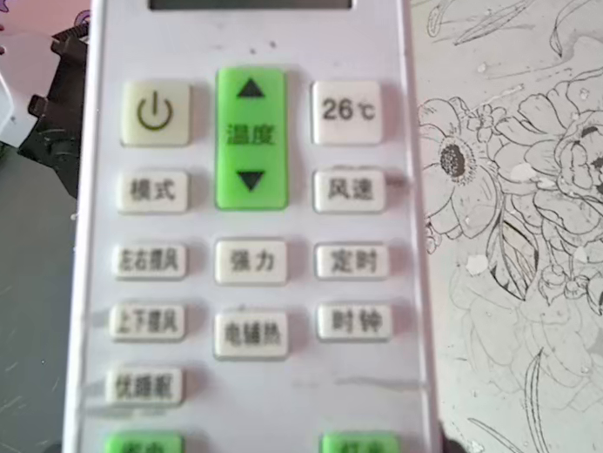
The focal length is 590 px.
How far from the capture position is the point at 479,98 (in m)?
0.387

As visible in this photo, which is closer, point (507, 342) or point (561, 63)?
point (507, 342)

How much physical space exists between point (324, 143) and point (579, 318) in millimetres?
258

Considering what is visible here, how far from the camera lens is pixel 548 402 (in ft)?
0.998

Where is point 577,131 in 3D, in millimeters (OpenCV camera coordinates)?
(154, -53, 345)

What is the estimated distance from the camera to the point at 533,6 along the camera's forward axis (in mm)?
391

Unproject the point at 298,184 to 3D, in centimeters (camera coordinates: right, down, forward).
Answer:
(-0.1, -0.7, 9.2)

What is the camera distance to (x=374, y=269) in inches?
3.63

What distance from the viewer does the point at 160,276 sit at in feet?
0.293

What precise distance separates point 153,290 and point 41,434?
450 millimetres

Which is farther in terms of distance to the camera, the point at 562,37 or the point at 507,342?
the point at 562,37

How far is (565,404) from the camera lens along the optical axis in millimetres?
300

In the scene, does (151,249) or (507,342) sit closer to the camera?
(151,249)

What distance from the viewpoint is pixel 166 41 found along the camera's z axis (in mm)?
94

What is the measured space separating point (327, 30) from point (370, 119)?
0.052 feet

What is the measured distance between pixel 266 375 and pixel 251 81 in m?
0.042

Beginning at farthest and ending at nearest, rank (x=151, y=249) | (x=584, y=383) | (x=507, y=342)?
(x=507, y=342)
(x=584, y=383)
(x=151, y=249)

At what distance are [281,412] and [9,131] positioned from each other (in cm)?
35.4

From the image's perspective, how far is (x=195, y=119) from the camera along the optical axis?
3.64 inches

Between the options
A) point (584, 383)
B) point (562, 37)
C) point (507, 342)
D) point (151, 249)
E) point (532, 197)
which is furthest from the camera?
point (562, 37)

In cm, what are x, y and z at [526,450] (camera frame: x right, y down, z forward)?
(10.3, 9.5, 30.1)

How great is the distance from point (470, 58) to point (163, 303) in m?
0.361

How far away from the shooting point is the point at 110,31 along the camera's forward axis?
0.306ft
